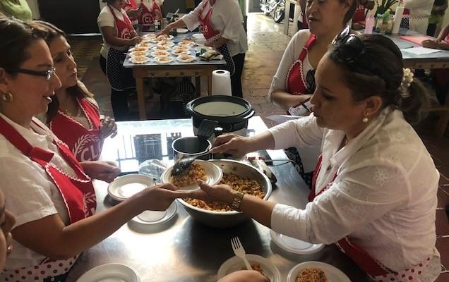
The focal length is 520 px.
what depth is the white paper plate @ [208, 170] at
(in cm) Approx. 191.6 centimetres.
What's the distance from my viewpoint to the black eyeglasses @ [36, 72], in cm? Approx. 158.0 centimetres.
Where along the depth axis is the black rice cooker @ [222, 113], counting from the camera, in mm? Approx. 2263 millimetres.
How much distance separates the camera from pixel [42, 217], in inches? Approx. 58.6 inches.
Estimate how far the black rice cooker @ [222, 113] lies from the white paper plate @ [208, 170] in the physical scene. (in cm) Approx. 42.0 centimetres.
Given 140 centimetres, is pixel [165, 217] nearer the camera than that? No.
